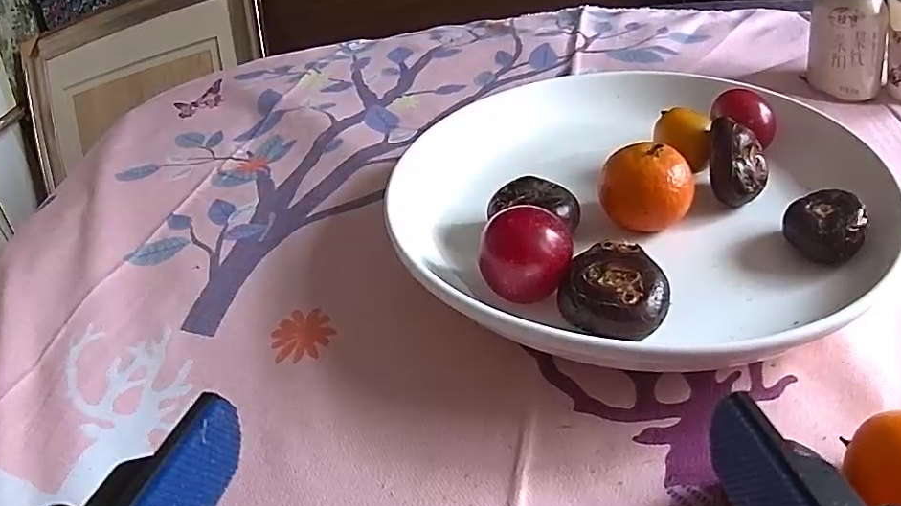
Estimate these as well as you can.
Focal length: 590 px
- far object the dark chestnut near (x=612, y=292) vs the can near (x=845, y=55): the can
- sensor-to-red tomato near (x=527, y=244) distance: 22.5 cm
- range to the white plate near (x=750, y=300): 22.5 cm
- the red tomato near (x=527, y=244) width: 3.5 cm
